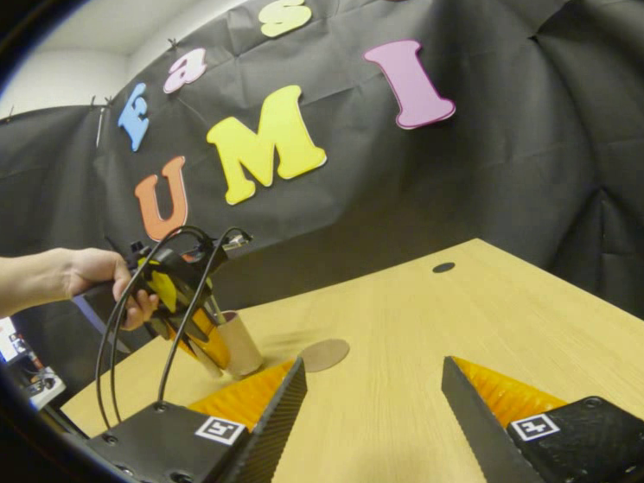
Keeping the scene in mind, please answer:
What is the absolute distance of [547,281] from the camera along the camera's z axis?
312 millimetres

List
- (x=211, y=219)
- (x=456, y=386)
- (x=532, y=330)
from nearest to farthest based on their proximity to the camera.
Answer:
(x=456, y=386) < (x=532, y=330) < (x=211, y=219)

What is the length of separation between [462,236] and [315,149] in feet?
1.581

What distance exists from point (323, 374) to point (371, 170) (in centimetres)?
54.9

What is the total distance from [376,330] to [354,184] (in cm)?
43.9

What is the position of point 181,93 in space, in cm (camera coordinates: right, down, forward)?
(-61.8, -66.5, 88.1)

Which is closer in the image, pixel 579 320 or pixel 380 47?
pixel 579 320

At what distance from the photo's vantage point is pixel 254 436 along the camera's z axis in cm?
7.5

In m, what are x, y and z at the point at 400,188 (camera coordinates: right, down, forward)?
(0.197, -0.153, 0.678)

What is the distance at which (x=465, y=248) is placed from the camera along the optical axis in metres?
0.635

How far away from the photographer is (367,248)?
0.745 metres

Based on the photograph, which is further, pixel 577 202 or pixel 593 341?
pixel 577 202

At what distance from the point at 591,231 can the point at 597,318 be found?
1.792ft

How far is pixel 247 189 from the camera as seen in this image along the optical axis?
0.826m

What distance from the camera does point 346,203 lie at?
0.728 metres

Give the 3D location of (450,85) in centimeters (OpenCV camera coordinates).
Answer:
(31.4, -47.4, 56.8)

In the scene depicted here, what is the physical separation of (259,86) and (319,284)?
0.748m

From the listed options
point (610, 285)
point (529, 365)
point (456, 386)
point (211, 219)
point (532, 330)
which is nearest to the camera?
point (456, 386)

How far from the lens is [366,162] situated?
2.243 feet

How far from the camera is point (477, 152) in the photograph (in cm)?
58.8

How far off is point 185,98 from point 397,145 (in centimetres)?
87.1

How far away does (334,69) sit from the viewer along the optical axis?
0.686m
